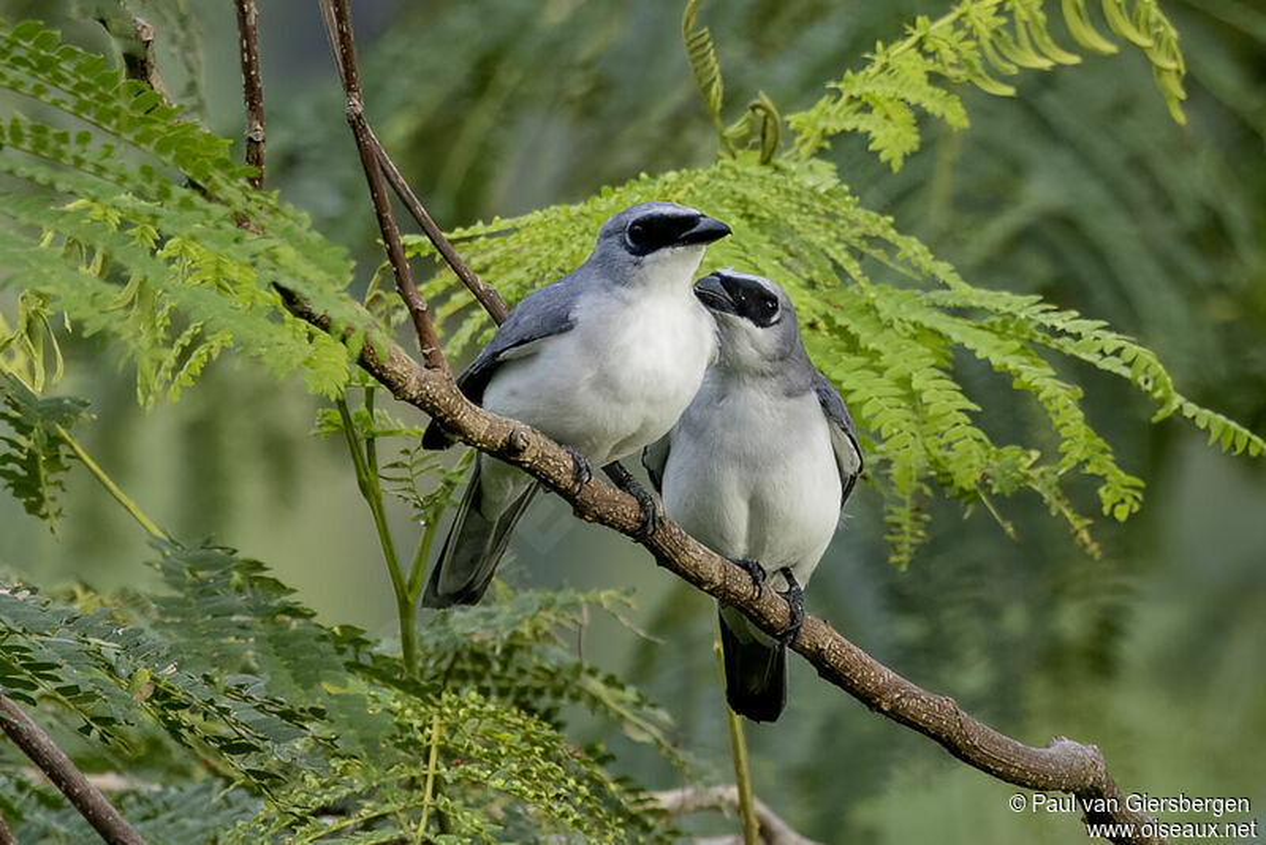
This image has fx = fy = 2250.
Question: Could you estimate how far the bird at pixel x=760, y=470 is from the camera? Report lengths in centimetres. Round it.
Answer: Maybe 109 centimetres.

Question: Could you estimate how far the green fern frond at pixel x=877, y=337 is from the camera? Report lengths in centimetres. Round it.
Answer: Maybe 99 centimetres.

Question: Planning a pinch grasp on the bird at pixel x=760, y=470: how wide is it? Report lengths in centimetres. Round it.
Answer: Approximately 10 centimetres.

